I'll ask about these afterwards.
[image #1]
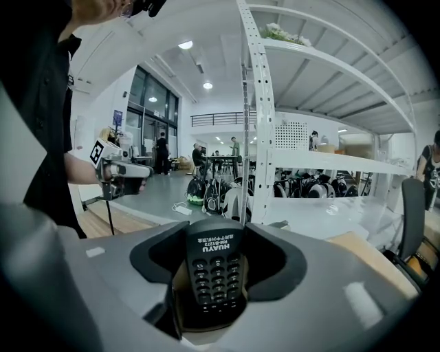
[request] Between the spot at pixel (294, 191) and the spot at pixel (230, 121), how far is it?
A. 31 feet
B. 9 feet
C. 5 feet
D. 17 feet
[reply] D
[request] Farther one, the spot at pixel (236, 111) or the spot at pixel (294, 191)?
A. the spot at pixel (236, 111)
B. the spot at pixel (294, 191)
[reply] A
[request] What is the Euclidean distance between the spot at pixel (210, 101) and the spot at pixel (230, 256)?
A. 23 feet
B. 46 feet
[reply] A
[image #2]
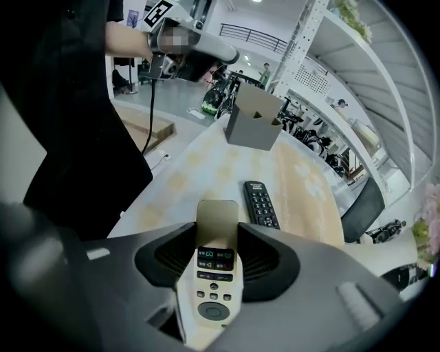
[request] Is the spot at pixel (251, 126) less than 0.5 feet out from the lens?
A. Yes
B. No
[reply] B
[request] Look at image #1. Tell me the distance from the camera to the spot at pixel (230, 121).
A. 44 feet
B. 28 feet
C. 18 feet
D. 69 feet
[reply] C
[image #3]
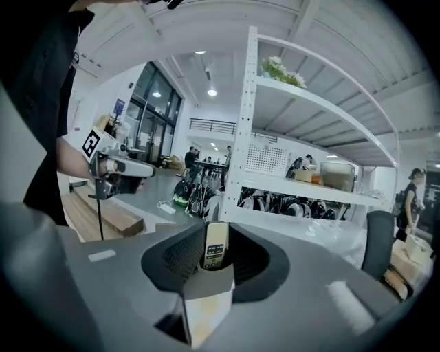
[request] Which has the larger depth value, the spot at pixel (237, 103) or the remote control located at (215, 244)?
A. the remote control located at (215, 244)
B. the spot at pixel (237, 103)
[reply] B
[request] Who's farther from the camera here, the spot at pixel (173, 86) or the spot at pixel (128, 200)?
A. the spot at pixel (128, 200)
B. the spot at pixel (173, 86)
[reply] B
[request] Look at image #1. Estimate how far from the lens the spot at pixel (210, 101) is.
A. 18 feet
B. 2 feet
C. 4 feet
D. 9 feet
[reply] A
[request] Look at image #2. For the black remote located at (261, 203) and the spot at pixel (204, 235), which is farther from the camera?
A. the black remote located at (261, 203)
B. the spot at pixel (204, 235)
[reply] A
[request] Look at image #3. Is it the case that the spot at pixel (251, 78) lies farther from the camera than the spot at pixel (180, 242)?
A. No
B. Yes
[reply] B
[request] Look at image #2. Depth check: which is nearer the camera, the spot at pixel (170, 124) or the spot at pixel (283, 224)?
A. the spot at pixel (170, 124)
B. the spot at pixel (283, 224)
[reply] B
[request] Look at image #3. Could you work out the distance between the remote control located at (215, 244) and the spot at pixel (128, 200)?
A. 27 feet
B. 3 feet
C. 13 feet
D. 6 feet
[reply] D
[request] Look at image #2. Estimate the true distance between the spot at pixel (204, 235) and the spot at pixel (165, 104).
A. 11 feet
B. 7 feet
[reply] B
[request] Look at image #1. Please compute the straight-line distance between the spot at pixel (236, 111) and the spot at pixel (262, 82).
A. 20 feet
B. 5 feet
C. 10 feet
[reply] A
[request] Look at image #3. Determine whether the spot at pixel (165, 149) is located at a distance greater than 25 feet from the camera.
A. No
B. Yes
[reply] A
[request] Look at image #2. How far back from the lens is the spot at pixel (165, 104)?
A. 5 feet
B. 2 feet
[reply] A
